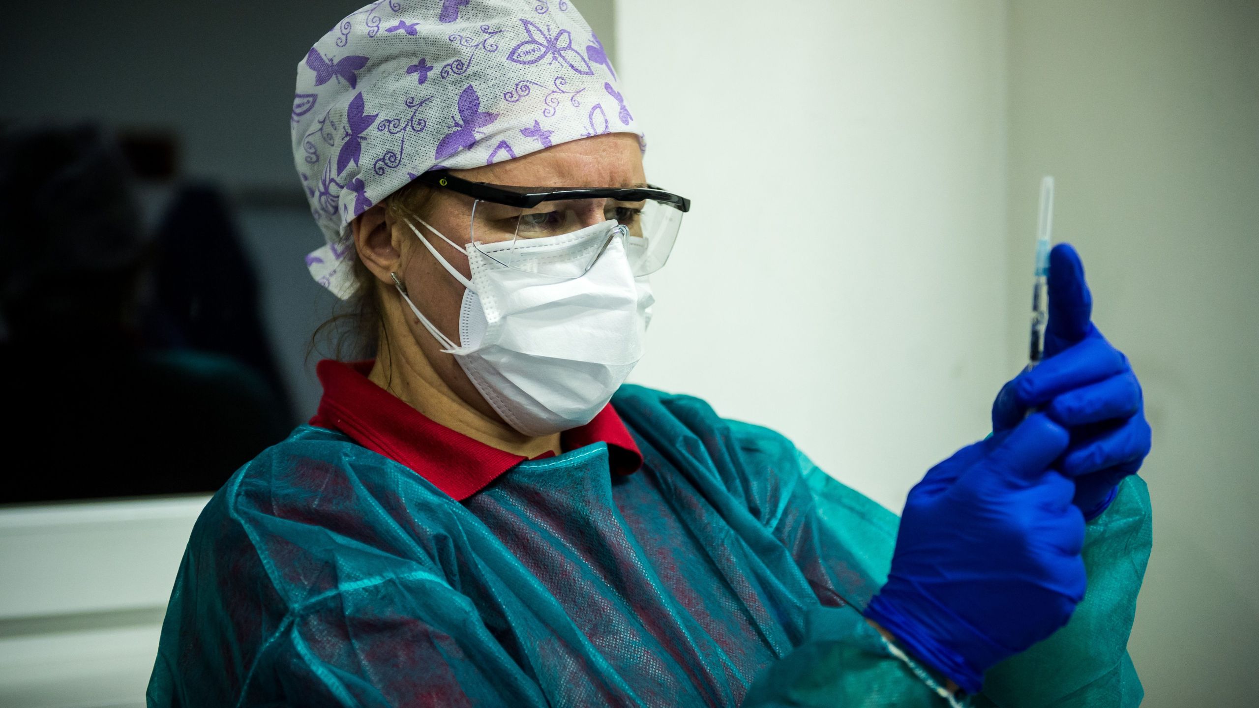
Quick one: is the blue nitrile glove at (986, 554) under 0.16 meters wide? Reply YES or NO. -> YES
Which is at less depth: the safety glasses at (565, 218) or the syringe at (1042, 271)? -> the syringe
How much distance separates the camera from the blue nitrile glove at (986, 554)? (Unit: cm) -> 49.9 centimeters
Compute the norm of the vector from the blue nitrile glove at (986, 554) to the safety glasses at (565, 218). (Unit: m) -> 0.297 meters
